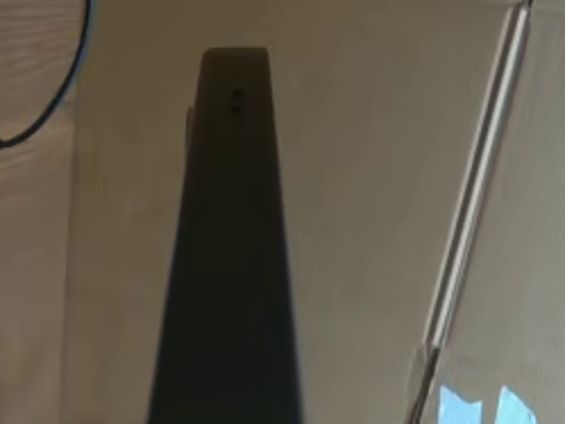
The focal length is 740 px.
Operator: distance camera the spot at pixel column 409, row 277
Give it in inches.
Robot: Its depth is about 32.6 inches.
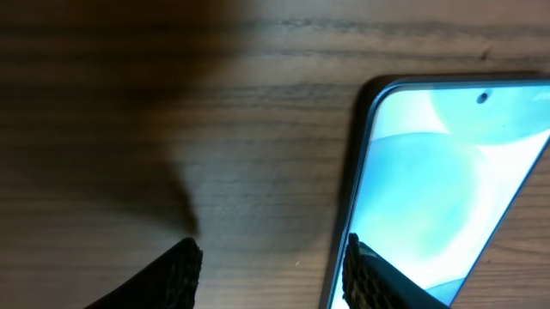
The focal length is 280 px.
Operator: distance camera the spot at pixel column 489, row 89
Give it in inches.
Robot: Its depth is about 3.4 inches.
